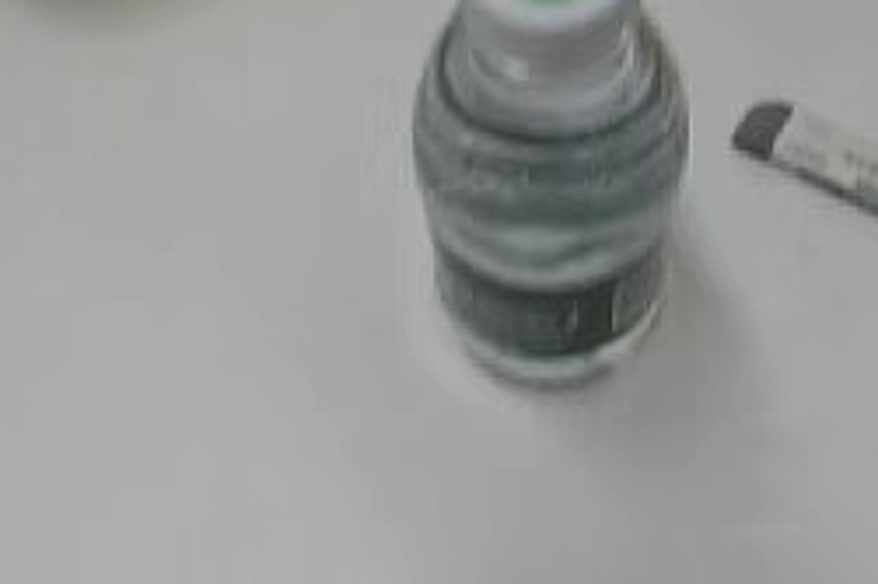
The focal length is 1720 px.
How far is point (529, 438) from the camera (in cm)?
44.6
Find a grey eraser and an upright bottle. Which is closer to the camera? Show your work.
Grey eraser: at (855, 169), depth ≈ 45.5 cm
Upright bottle: at (550, 155), depth ≈ 32.4 cm
Comparison: 32.4 < 45.5
Closer: upright bottle
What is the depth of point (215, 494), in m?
0.446
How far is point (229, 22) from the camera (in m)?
0.486
